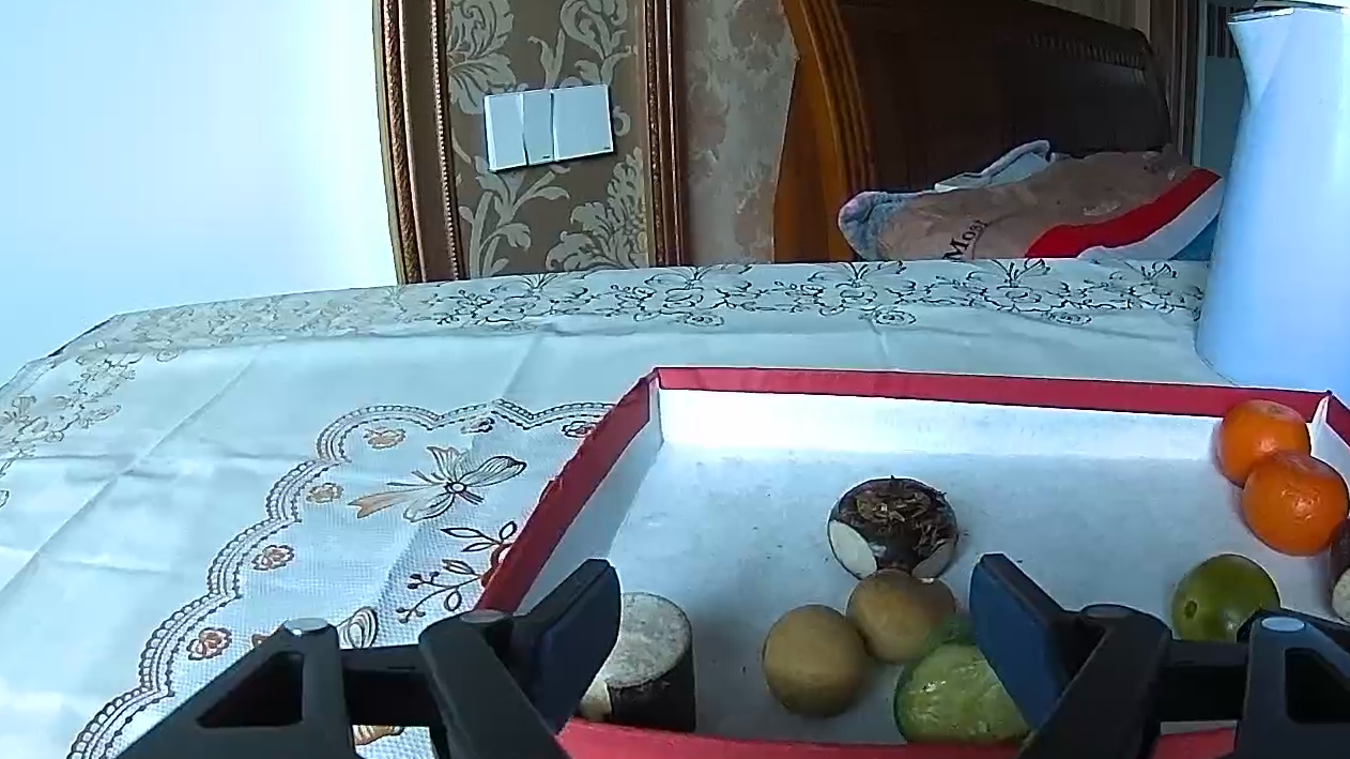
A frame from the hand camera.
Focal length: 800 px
- width of the yellow-brown round fruit at (813, 653) in scene: 2.8 cm
- true distance the yellow-brown round fruit at (813, 653) to the white electric kettle at (1330, 261): 35.7 cm
- depth order the yellow-brown round fruit at (813, 653) vs the white electric kettle at (1330, 261) - farther: the white electric kettle
